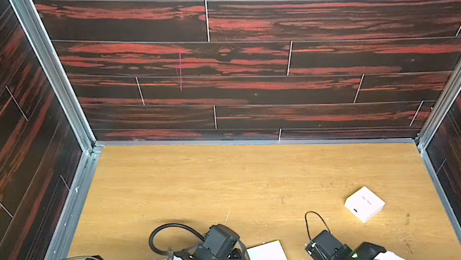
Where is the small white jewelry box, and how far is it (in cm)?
(364, 205), 103.0 cm
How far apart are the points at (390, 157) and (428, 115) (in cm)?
18.5
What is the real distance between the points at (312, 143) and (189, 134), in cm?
43.4
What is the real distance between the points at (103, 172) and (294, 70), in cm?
69.2
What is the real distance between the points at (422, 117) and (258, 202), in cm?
63.3
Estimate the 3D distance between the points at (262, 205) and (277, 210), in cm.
4.8
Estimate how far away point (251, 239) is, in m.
1.002
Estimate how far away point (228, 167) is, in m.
1.164
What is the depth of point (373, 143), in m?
1.222
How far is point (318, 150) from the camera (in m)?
1.208
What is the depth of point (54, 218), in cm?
106.8
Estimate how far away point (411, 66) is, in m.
1.018
